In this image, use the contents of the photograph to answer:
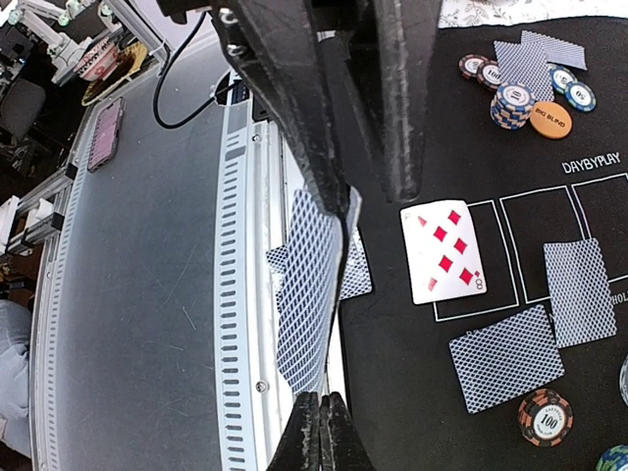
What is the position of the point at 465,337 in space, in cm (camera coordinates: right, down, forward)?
(11.5, 7.9, 23.1)

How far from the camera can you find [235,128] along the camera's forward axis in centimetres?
40.9

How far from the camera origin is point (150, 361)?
0.327m

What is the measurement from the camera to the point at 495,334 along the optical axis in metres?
0.225

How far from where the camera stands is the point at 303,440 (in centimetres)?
6.7

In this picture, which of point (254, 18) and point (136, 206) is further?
point (136, 206)

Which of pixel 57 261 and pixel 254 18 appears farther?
pixel 57 261

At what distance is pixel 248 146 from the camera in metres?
0.387

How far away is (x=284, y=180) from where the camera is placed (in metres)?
0.352

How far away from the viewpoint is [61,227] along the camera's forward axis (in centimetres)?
49.8

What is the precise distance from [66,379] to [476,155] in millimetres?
605

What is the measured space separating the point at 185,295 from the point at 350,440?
0.313 metres

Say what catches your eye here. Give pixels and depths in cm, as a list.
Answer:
- grey-blue-backed playing card [309, 294]: 10.8 cm
- orange button [550, 120]: 26.7 cm

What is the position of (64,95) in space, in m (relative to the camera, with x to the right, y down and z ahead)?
(-1.792, -0.983, 1.777)

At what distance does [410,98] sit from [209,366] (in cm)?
30.7

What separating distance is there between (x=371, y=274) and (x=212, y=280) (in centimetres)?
16.5

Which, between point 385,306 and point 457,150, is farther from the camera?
point 457,150

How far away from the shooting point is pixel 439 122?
1.027ft
